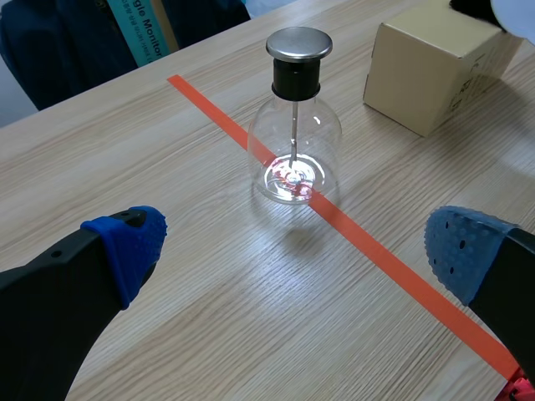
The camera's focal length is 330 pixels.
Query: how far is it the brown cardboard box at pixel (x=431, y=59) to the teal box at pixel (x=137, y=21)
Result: approx. 46.8 centimeters
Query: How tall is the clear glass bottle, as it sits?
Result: approx. 15.3 centimeters
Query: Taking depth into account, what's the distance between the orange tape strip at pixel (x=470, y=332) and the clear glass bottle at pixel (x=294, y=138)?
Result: approx. 21.2 centimeters
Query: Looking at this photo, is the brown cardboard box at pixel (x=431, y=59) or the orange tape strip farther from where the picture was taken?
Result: the brown cardboard box
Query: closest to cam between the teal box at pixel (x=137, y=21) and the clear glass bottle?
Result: the clear glass bottle
